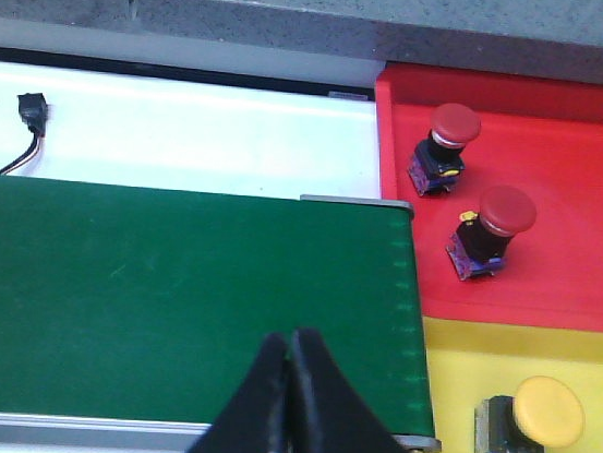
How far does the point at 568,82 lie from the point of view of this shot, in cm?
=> Approximately 49.2 cm
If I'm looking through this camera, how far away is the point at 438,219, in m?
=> Approximately 0.452 m
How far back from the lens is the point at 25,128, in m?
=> Approximately 0.457 m
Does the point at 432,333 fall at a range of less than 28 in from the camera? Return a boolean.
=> True
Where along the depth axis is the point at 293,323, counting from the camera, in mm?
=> Approximately 315 mm
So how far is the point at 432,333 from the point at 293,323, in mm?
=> Approximately 116 mm
